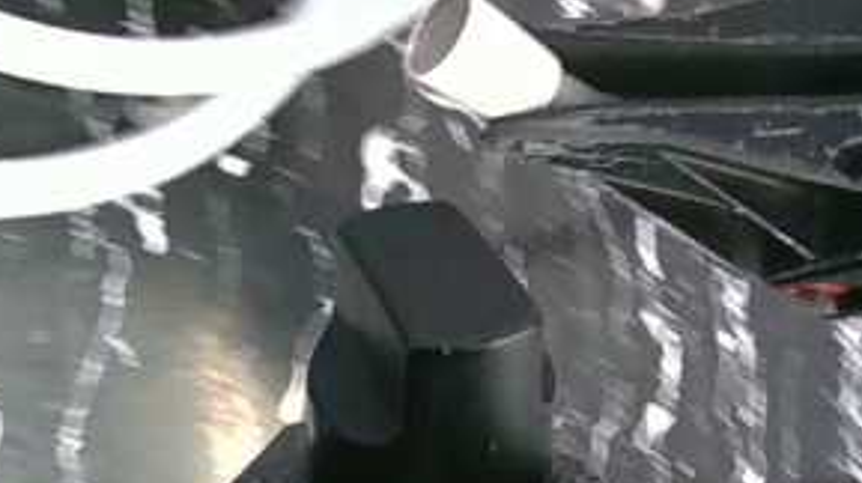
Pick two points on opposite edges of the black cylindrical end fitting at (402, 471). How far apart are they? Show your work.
Actual size: about 2.3 cm
Opposite edges: (315, 470), (544, 475)
Apparent size = sqrt((544 - 315)^2 + (475 - 470)^2) = 229 px
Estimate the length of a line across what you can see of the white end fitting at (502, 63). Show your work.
Actual size: about 2.2 cm
Opposite edges: (468, 112), (527, 30)
Apparent size = sqrt((527 - 468)^2 + (112 - 30)^2) = 101 px
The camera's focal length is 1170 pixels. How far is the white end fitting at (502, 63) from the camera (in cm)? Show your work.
Distance = focal length * actual size / apparent size = 1170 * 2.2 / 101 = 25.5 cm
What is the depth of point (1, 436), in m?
0.294
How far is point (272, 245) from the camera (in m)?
0.348
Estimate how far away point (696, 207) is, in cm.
28.1
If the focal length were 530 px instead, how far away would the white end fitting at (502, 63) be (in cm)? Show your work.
Distance = focal length * actual size / apparent size = 530 * 2.2 / 101 = 11.5 cm
